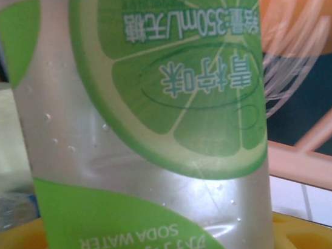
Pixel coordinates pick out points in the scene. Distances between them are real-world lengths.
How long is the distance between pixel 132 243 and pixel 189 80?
0.118 feet

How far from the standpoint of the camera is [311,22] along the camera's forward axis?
338mm

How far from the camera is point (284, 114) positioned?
0.469 metres

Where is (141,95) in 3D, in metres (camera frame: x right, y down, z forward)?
(-0.005, -0.006, 0.050)

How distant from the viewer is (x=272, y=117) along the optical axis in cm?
47.8

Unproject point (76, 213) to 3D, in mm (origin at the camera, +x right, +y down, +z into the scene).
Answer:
(-19, 19, 50)

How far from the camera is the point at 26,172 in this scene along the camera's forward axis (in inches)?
12.33

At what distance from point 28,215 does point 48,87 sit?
33.6 cm

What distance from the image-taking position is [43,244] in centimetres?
6.8

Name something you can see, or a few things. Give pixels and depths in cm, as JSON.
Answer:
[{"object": "green-labelled bottle", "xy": [151, 135], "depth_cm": 5.0}]

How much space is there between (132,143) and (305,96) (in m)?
0.463

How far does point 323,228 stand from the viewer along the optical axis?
7.1 cm

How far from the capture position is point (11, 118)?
0.846 feet

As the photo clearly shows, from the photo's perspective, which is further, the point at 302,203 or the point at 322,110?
the point at 302,203

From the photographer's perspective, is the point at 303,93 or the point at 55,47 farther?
the point at 303,93

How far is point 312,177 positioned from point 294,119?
0.222 m

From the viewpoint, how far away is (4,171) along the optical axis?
292 millimetres

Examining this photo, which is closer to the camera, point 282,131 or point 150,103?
point 150,103
